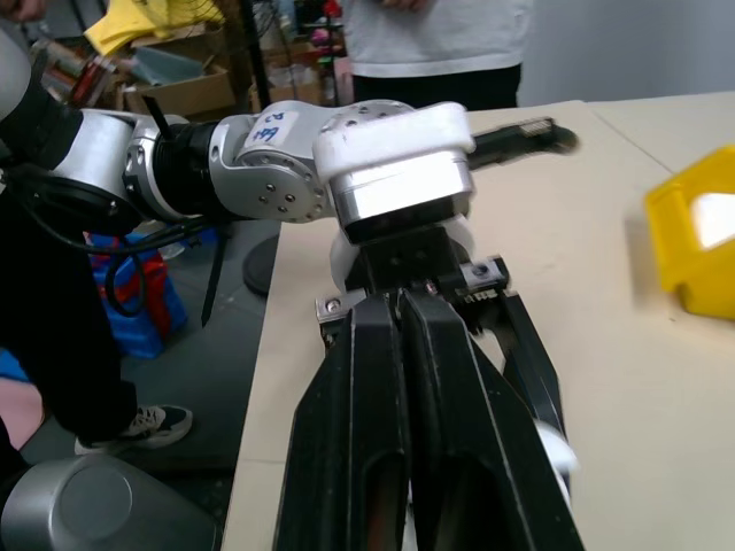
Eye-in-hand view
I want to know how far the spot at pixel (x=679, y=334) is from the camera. Around 31.2 centimeters
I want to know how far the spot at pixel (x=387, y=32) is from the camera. Around 82.3 centimeters
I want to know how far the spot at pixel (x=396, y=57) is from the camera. Around 84.0 centimeters
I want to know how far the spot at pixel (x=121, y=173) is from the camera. Around 28.9 centimeters
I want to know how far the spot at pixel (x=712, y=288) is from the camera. Around 30.5 centimeters
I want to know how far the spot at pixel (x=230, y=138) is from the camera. Around 26.5 centimeters
